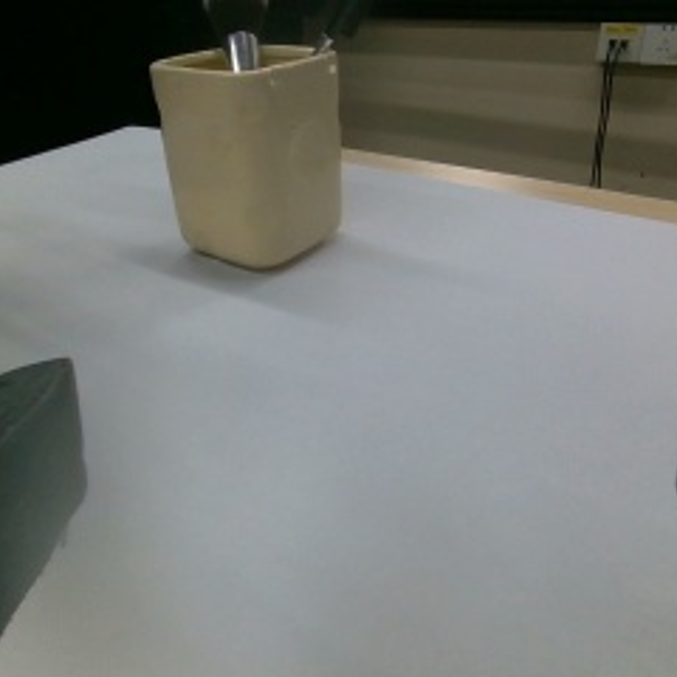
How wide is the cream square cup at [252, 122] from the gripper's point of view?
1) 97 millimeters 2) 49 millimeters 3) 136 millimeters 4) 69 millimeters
1
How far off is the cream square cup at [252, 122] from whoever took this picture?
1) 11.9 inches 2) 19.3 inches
1
